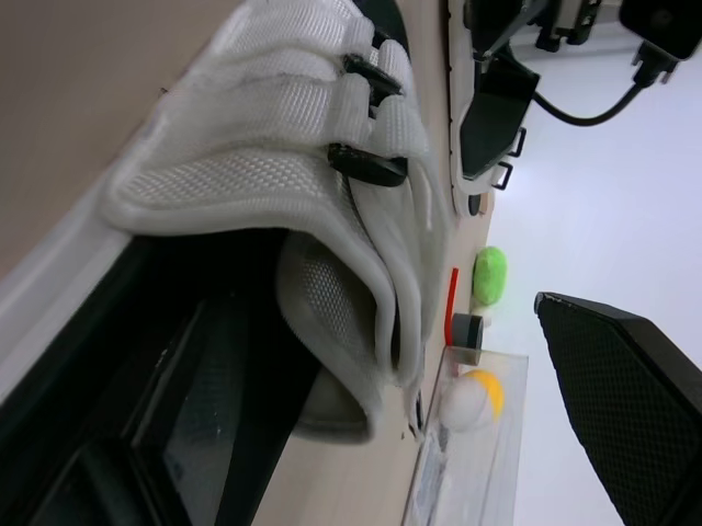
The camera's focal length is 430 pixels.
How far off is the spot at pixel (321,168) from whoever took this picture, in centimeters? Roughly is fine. 8 cm
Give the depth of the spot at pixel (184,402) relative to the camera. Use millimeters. 61 mm
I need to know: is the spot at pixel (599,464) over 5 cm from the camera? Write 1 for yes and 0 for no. 1
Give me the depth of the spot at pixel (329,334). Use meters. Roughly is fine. 0.09 m
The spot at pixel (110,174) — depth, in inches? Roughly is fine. 3 in
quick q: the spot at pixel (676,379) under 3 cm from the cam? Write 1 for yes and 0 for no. 0
